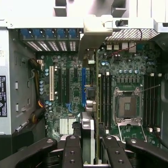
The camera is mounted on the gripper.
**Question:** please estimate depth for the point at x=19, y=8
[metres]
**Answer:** 0.365 metres

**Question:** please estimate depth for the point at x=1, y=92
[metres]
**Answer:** 0.207 metres

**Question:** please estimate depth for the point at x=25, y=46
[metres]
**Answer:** 0.276 metres

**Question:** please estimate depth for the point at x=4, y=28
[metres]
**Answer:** 0.204 metres

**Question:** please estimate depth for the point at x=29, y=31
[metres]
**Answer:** 0.238 metres

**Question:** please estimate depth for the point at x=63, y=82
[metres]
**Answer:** 0.357 metres

